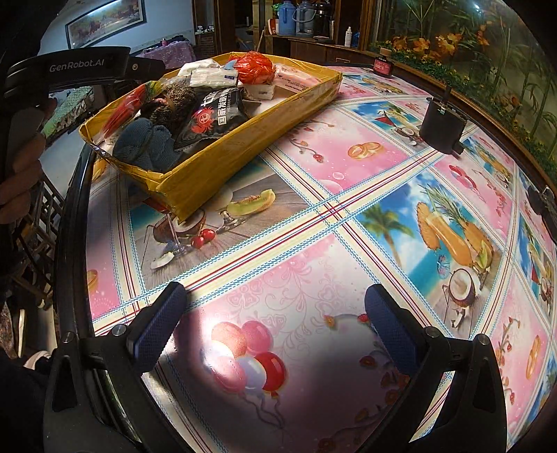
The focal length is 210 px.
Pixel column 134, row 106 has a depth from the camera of 146 millimetres.
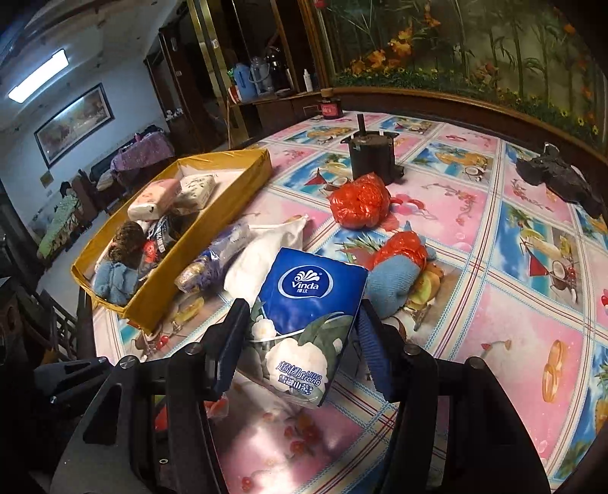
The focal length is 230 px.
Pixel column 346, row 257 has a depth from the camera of 207 millimetres.
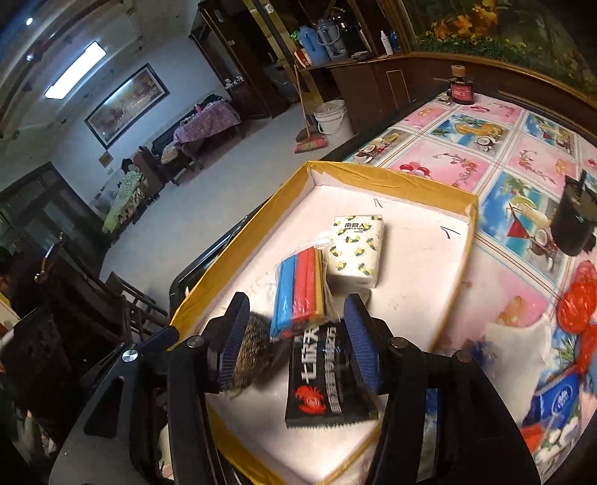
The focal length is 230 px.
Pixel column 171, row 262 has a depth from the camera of 2008 millimetres.
